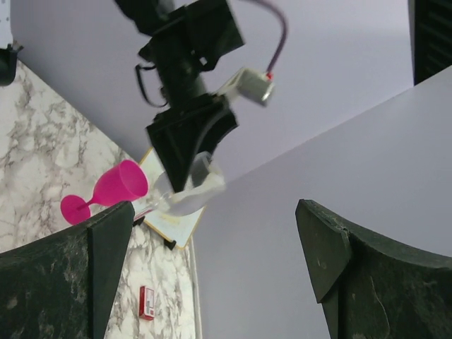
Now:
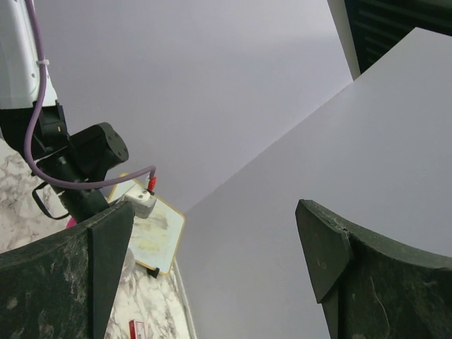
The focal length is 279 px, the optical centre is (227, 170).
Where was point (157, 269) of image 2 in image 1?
[174, 242]
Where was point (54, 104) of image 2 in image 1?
moved
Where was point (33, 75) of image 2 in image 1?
moved
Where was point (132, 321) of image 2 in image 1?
[143, 287]
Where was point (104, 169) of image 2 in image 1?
moved
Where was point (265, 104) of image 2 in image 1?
[313, 95]
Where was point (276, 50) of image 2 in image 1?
[338, 39]
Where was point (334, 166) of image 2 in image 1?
[374, 173]
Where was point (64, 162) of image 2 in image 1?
moved
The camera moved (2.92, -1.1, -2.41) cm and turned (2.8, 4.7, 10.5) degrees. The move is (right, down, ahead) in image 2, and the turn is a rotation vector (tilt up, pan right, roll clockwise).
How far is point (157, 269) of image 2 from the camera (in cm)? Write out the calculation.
Match in image 1: (174, 242)
Lens distortion: small
Corrected for the turn = (174, 242) rotated by (-2.8, -4.7, -10.5) degrees = (165, 269)
Disparity in x = 165 − 157 = 8 px, too small to triangulate
Estimated depth ≈ 83.7 cm
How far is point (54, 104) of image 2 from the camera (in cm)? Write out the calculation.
Match in image 1: it moved, so can't triangulate
Estimated depth ≈ 41.1 cm
